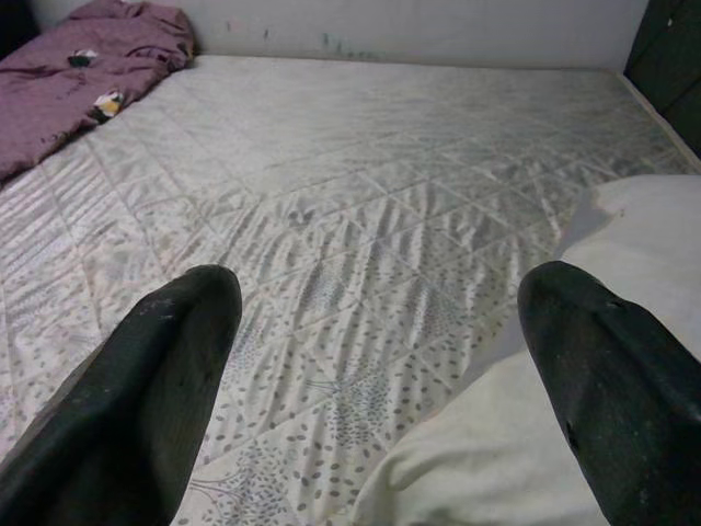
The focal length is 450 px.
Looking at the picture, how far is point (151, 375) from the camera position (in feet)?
0.203

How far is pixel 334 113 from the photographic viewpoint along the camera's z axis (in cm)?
102.3

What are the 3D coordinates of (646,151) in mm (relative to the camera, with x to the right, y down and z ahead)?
(571, -214, 862)

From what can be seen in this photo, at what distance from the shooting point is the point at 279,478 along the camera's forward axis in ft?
1.314

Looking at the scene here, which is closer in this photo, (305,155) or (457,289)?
(457,289)

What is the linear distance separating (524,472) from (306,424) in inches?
8.79

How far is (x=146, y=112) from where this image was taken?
3.442 ft

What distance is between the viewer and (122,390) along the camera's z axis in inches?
2.30

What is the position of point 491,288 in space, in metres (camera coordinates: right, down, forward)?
(0.181, 0.035, 0.584)

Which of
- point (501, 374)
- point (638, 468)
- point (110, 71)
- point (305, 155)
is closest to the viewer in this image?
point (638, 468)

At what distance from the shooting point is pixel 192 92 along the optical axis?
1.137 meters

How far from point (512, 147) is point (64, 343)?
2.670 ft

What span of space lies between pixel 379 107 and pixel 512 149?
33.1 cm

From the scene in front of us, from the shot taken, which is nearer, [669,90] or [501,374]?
[501,374]

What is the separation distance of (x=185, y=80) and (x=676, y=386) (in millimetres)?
1353

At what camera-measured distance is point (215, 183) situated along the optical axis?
0.794m

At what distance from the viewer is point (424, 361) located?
0.498 metres

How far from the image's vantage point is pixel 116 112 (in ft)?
3.429

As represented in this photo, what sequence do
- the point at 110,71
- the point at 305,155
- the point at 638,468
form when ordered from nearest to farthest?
the point at 638,468
the point at 305,155
the point at 110,71

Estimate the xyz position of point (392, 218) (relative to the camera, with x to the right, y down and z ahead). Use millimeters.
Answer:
(63, -69, 706)

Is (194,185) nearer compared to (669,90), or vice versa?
(194,185)

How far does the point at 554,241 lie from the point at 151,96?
1007mm
